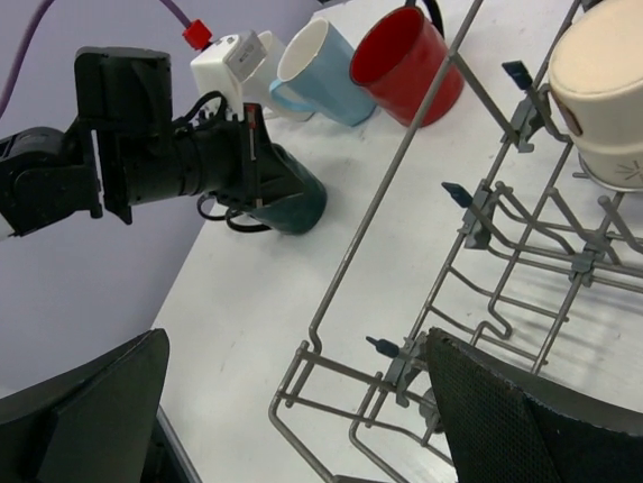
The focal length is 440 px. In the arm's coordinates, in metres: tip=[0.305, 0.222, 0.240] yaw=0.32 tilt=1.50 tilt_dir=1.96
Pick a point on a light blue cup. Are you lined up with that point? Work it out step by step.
Light blue cup: at (318, 79)
Spot straight below the gripper: (549, 443)
Gap right in the picture ≈ -0.088 m
Gap up in the picture ≈ 0.389 m
Picture right, in the arm's axes = (cos(yaw), sin(yaw)) = (cos(0.32), sin(0.32)) = (0.949, 0.315)
Picture up, in the arm's axes = (-sin(yaw), cos(yaw)) = (-0.315, 0.949)
Move = gap right · picture right + gap up · picture up = -0.088 · (0.949, 0.315) + 0.389 · (-0.315, 0.949) = (-0.206, 0.341) m
New position = tip + move = (0.305, 0.222) + (-0.206, 0.341) = (0.099, 0.563) m
Distance to move = √((-0.206)² + 0.341²) = 0.398 m
Lined up (within 0.02 m)? 0.398 ≥ 0.02, so no
